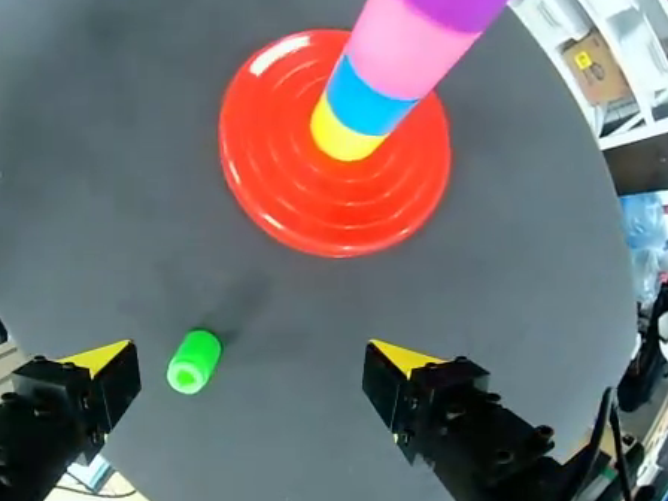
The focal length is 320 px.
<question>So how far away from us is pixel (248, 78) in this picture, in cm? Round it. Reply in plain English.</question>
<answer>19 cm or so.</answer>
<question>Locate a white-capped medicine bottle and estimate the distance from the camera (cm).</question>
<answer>I don't see a white-capped medicine bottle.</answer>
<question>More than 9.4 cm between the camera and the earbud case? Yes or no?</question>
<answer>I don't see any earbud case in this image.</answer>
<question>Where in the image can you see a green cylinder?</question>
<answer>(193, 363)</answer>
